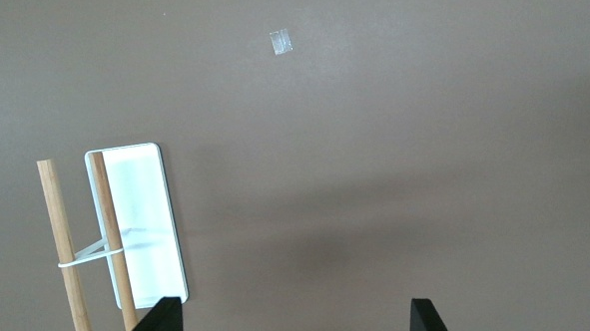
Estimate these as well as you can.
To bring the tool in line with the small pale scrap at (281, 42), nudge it left.
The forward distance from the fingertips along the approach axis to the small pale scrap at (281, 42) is 37.5 centimeters.
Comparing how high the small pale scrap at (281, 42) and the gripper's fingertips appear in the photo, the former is higher.
